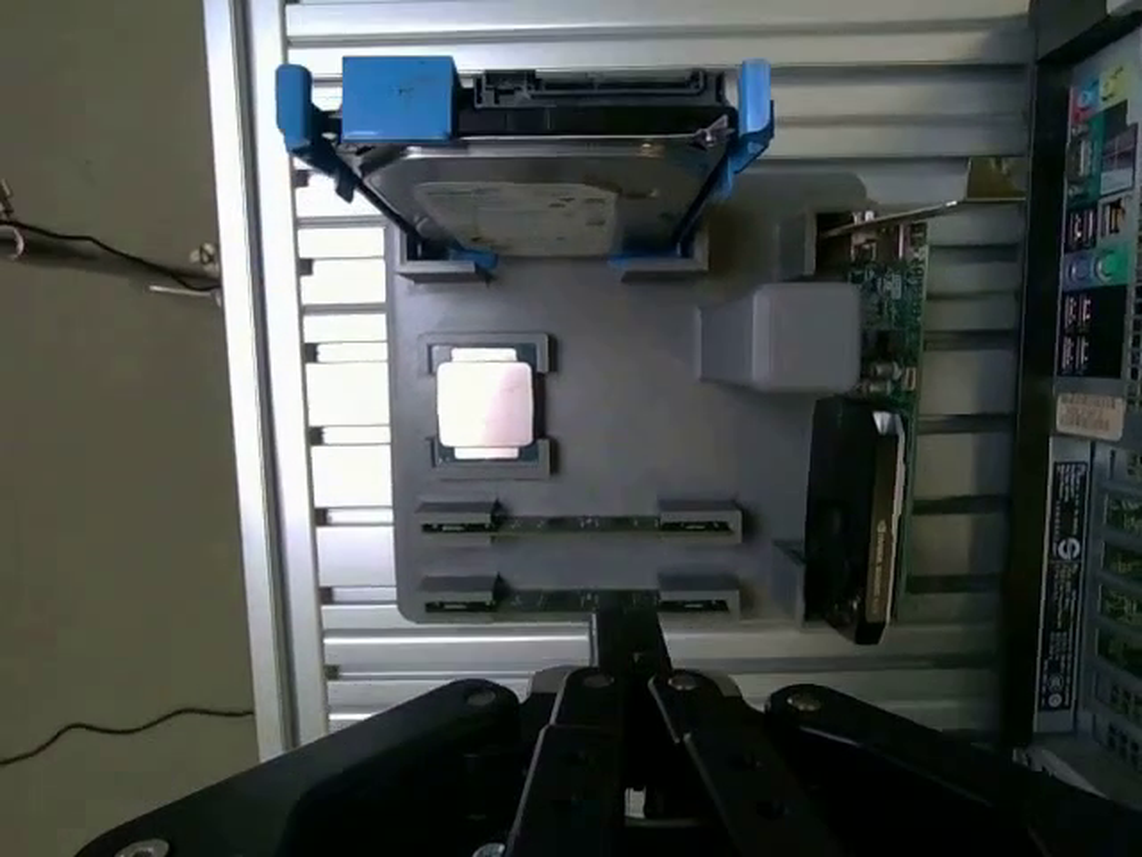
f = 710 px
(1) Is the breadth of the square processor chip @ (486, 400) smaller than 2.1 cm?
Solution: no
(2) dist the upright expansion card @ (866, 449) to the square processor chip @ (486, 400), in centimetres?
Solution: It comes to 15.8 cm.
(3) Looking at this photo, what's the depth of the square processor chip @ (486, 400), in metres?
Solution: The camera is 0.314 m from the square processor chip @ (486, 400).
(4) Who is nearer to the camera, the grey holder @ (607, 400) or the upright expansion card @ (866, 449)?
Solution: The upright expansion card is nearer.
